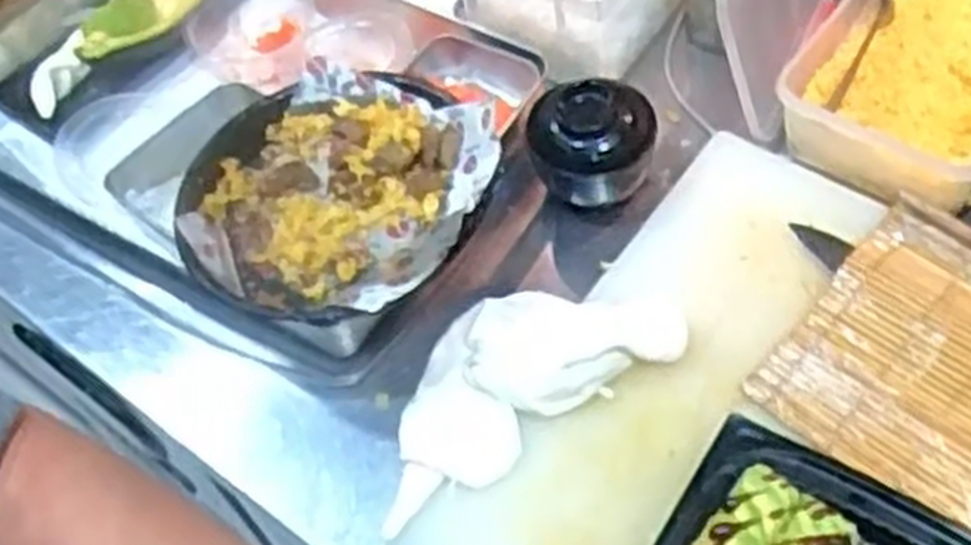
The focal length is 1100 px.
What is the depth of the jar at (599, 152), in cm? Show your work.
Edges: (592, 77), (592, 212)
True span ≈ 10.3 cm
Span in pixels = 212 − 77 = 135 px
Distance = focal length × true span / span in pixels = 1100 × 10.3 / 135 = 83.9 cm
